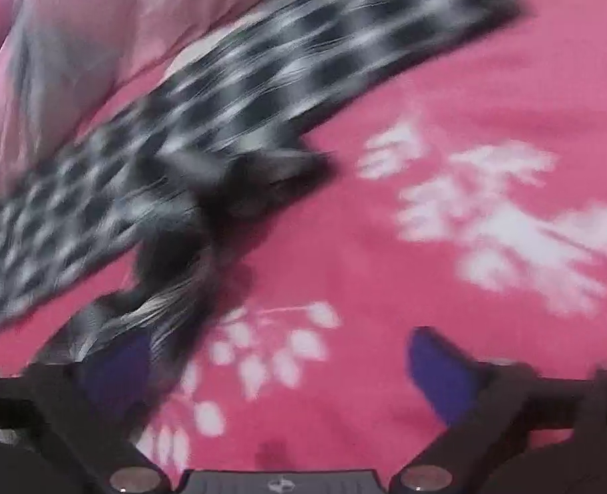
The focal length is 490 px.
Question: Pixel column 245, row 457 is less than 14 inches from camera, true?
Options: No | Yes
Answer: Yes

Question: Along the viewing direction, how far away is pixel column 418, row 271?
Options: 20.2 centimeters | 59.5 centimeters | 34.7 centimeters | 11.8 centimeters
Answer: 20.2 centimeters

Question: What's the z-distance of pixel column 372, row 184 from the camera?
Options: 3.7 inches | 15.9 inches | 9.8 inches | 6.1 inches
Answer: 9.8 inches

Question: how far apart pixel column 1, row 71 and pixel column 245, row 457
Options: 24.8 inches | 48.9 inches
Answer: 24.8 inches

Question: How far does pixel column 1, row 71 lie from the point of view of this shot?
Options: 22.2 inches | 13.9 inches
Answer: 22.2 inches

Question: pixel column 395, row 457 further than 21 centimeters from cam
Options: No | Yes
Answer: No

